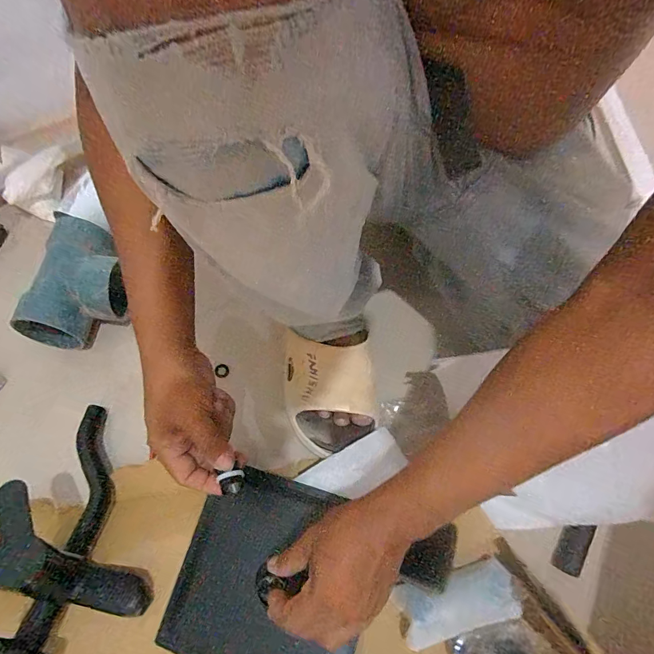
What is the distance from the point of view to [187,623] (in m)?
0.358

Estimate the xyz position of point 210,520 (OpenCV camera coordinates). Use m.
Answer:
(-0.130, 0.217, 0.404)

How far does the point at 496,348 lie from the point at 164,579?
1.374ft

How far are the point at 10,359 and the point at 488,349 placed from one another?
0.605m

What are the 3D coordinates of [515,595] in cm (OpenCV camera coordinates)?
(18.4, 26.5, 36.1)

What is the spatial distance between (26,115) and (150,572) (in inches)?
29.78

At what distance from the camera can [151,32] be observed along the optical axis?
137mm

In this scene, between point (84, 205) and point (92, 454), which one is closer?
point (92, 454)

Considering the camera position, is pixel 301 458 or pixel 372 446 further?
pixel 301 458

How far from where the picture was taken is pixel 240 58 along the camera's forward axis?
143mm

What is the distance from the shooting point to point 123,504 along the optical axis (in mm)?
399

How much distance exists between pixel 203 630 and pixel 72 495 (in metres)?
0.223

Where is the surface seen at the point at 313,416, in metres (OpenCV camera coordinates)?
(-0.017, 0.110, 0.450)

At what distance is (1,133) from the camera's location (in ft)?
2.158

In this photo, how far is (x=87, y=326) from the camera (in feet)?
1.644

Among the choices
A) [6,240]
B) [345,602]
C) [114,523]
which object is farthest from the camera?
[6,240]

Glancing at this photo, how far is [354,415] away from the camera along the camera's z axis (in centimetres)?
45.2

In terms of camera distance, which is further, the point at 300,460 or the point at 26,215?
the point at 26,215

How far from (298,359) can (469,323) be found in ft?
0.631

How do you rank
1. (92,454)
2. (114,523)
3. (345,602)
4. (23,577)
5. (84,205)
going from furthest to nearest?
(84,205), (92,454), (114,523), (23,577), (345,602)

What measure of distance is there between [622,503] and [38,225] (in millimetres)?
890

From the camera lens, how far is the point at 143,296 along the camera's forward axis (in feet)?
1.123

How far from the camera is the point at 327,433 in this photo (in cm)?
44.4
